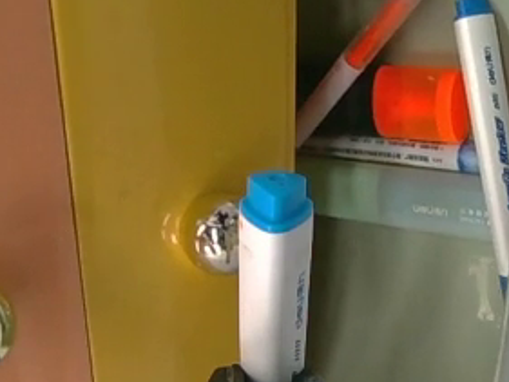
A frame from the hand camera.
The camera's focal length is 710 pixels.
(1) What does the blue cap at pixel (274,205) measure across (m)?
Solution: Best guess: 0.011 meters.
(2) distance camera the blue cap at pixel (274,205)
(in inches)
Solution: I'd estimate 4.4 inches.
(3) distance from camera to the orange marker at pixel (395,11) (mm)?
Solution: It's roughly 234 millimeters from the lens.
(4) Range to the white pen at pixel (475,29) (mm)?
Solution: Looks like 227 millimeters.
